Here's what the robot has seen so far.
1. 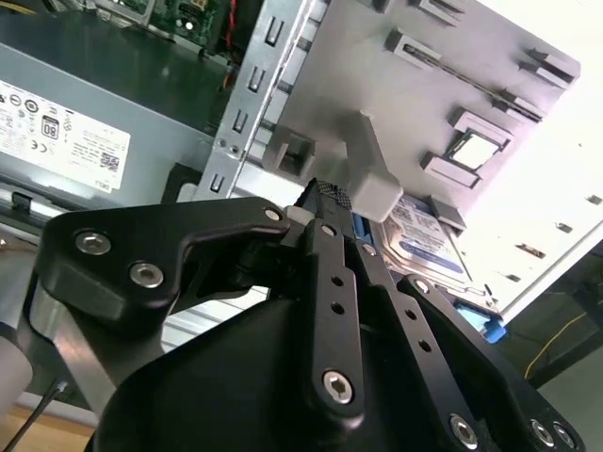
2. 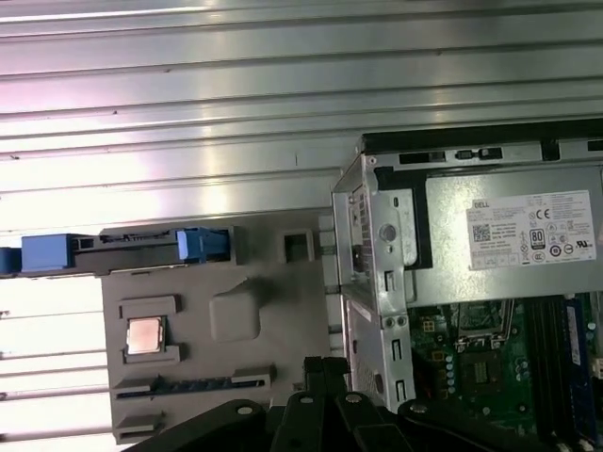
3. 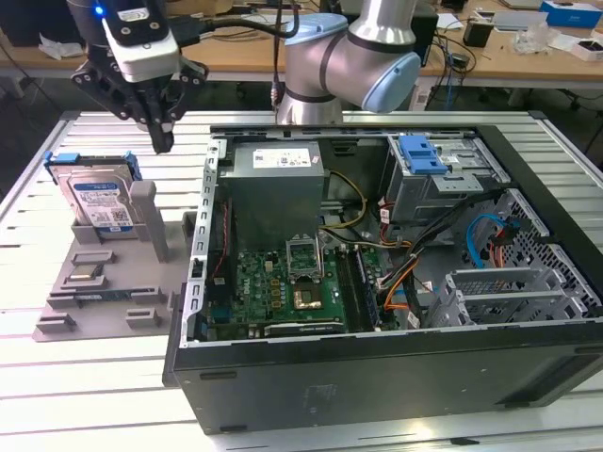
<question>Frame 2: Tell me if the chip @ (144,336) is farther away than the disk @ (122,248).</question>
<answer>Yes</answer>
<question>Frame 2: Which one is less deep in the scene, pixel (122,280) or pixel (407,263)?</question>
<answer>Pixel (407,263)</answer>
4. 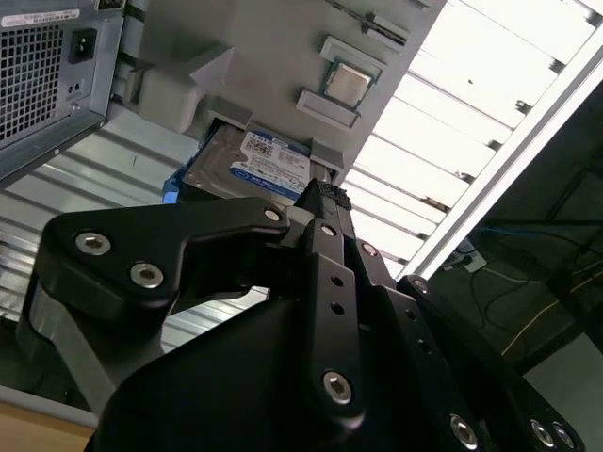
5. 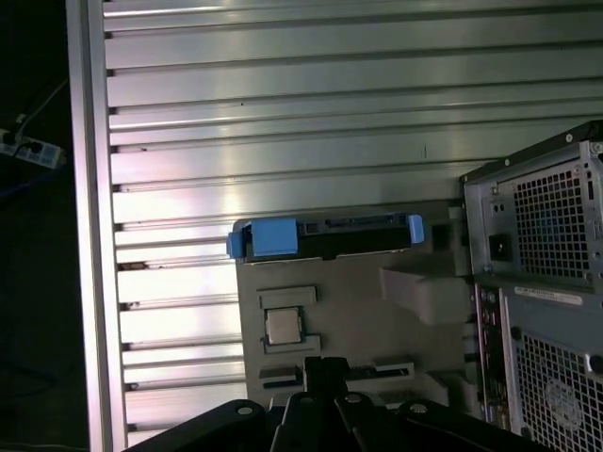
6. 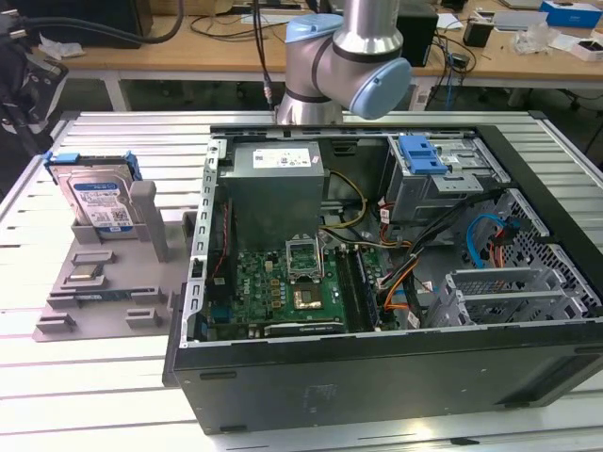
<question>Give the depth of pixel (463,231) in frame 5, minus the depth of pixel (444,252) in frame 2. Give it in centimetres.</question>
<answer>16.1 cm</answer>
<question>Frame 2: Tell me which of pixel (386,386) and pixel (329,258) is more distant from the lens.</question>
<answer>Pixel (329,258)</answer>
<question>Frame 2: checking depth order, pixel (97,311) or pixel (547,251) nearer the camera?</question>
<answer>Pixel (547,251)</answer>
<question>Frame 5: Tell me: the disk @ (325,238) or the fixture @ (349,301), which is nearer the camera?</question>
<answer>The disk</answer>
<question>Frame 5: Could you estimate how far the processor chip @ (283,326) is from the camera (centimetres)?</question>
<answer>About 35.8 cm</answer>
